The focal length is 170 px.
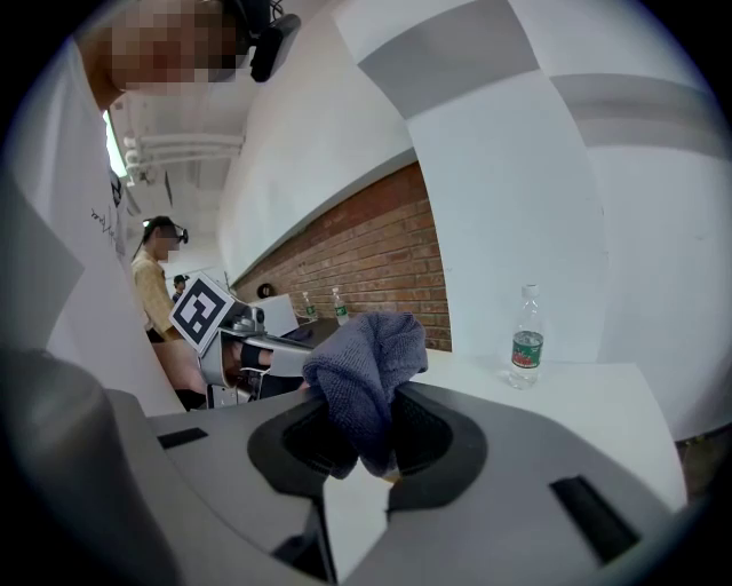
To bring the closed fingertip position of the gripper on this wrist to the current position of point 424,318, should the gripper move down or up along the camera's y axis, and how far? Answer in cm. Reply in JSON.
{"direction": "down", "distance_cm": 5.2}

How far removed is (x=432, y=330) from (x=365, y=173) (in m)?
0.675

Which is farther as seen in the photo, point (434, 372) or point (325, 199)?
point (325, 199)

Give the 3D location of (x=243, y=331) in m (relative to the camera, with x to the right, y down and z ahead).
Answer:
(-0.133, 0.039, 0.157)

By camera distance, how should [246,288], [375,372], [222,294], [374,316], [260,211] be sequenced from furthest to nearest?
1. [246,288]
2. [260,211]
3. [222,294]
4. [374,316]
5. [375,372]

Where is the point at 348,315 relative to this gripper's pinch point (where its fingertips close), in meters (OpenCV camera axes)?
(-0.123, 0.076, 0.930)

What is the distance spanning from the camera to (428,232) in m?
0.610

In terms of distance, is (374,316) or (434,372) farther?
(434,372)

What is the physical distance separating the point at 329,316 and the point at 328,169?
2.871 ft

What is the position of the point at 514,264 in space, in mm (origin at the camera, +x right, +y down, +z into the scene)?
(324, -65, 320)

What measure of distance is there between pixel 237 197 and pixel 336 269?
6.047ft

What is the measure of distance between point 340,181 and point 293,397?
2.538ft

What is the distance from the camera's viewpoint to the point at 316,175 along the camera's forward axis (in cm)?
72.1

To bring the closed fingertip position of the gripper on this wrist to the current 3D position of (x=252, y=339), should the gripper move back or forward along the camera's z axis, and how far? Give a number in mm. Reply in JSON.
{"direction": "forward", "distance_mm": 46}

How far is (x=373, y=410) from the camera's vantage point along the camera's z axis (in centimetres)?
8.1

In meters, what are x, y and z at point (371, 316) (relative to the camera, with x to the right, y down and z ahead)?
(0.001, 0.015, 0.112)

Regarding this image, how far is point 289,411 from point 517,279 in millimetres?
458

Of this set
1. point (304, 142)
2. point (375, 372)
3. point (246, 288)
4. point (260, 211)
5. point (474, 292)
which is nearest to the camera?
point (375, 372)

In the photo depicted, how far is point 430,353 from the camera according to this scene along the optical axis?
508 millimetres

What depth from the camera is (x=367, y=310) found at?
0.919m

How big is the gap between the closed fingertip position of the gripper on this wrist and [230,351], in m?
0.141

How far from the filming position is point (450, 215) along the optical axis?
386mm

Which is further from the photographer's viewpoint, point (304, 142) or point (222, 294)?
point (304, 142)

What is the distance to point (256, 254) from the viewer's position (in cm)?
151.9

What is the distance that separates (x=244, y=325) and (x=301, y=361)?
76 millimetres

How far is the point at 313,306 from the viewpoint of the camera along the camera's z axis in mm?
1264

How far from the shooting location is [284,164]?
86.9cm
